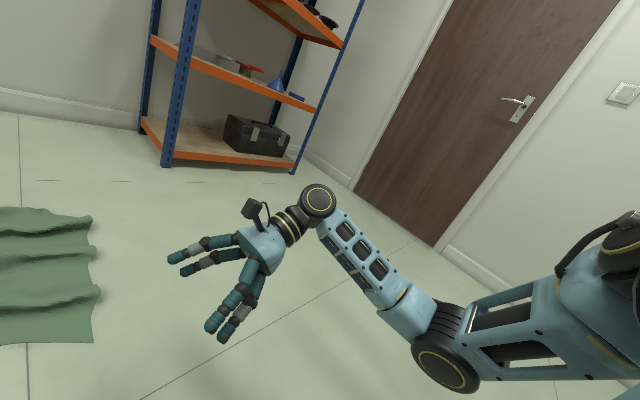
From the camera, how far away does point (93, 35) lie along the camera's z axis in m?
1.067

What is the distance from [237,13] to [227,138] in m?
0.735

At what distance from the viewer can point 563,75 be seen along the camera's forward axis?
124.5 centimetres

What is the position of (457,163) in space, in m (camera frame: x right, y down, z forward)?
(0.925, -0.246, 1.570)

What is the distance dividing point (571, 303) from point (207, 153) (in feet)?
4.530

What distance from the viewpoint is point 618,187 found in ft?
3.755

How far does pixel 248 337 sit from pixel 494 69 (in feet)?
6.200

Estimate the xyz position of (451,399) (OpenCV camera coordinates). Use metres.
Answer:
(0.390, 0.591, 0.691)

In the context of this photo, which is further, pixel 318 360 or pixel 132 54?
pixel 132 54

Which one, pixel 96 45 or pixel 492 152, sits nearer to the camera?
pixel 96 45

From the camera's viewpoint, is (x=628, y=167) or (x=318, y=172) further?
(x=318, y=172)

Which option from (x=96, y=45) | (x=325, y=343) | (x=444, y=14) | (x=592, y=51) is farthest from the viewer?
(x=444, y=14)

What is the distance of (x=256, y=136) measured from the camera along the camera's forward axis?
146.8cm

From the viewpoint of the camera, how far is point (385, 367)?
69.3 centimetres

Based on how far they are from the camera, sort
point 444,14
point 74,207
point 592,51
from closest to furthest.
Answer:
point 74,207 < point 592,51 < point 444,14

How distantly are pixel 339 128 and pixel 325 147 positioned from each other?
0.224 meters

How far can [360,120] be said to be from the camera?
6.579ft

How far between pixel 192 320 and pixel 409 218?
5.163ft

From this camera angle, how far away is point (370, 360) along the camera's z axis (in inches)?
27.26

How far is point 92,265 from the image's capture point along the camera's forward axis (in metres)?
0.599

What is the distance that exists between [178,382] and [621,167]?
194.8cm

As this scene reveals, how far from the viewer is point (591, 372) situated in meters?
0.210

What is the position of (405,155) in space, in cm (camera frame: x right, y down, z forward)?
(65.3, -34.0, 178.2)
